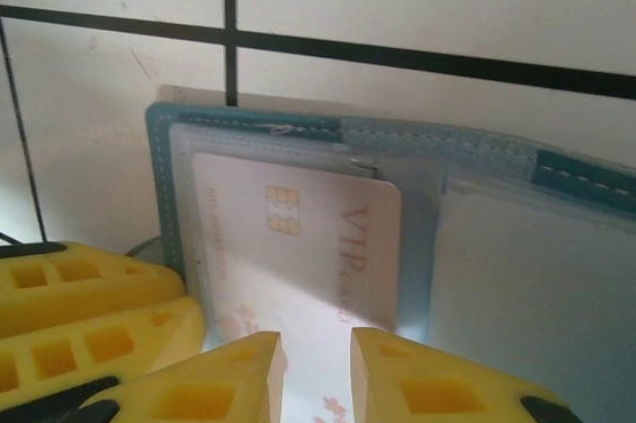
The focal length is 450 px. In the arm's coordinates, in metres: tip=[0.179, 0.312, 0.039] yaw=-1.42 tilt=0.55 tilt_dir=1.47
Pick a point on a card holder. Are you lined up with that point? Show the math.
Card holder: pixel (541, 244)
Going straight down, the gripper lands at: (347, 315)
Offset right in the picture ≈ 0.037 m
Offset up in the picture ≈ 0.022 m
Picture right, in the arm's axes = (cos(yaw), sin(yaw)) = (cos(-1.42), sin(-1.42)) = (0.150, -0.989)
Picture up, in the arm's axes = (-sin(yaw), cos(yaw)) = (0.989, 0.150)
Move = offset right × picture right + offset up × picture up = 0.037 × (0.150, -0.989) + 0.022 × (0.989, 0.150) = (0.027, -0.033) m
Target = tip + move = (0.179, 0.312) + (0.027, -0.033) = (0.206, 0.279) m
Distance to move = √(0.027² + (-0.033)²) = 0.043 m
Lined up (within 0.02 m)? 0.043 ≥ 0.02, so no
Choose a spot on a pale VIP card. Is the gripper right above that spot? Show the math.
Pale VIP card: pixel (302, 241)
Going straight down, the gripper lands at: (347, 315)
Offset right in the picture ≈ -0.011 m
Offset up in the picture ≈ 0.017 m
Picture right, in the arm's axes = (cos(yaw), sin(yaw)) = (cos(-1.42), sin(-1.42)) = (0.150, -0.989)
Picture up, in the arm's axes = (-sin(yaw), cos(yaw)) = (0.989, 0.150)
Move = offset right × picture right + offset up × picture up = -0.011 × (0.150, -0.989) + 0.017 × (0.989, 0.150) = (0.015, 0.013) m
Target = tip + move = (0.179, 0.312) + (0.015, 0.013) = (0.194, 0.325) m
Distance to move = √(0.015² + 0.013²) = 0.01985 m
Lined up (within 0.02 m)? 0.01985 < 0.02, so yes
